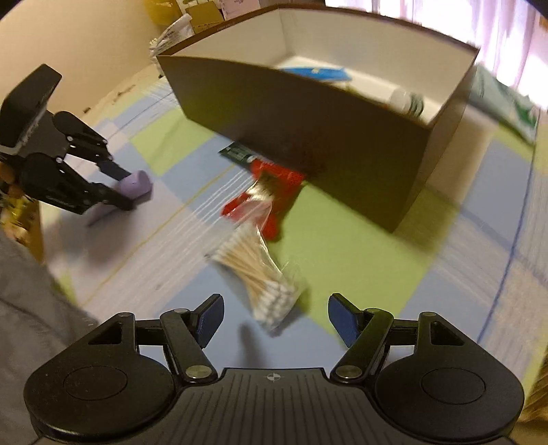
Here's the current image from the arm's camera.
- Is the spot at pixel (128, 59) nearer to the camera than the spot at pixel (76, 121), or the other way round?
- Comparing how far the spot at pixel (76, 121) and the spot at pixel (128, 59) are from the camera, the nearer is the spot at pixel (76, 121).
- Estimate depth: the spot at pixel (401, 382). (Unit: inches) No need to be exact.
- The camera is separated from the spot at pixel (401, 382) by 2 in.
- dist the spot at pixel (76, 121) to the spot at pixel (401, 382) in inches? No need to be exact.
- The direct distance between the spot at pixel (76, 121) and the spot at pixel (401, 382) works out to 14 in.
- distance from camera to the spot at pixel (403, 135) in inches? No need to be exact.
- The distance between the lens and the spot at pixel (403, 135) is 5 in.
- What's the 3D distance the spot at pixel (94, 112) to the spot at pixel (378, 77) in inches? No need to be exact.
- The spot at pixel (94, 112) and the spot at pixel (378, 77) sit about 66 in from each other.
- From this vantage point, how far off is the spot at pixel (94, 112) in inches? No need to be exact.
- The depth of the spot at pixel (94, 112) is 47 in.
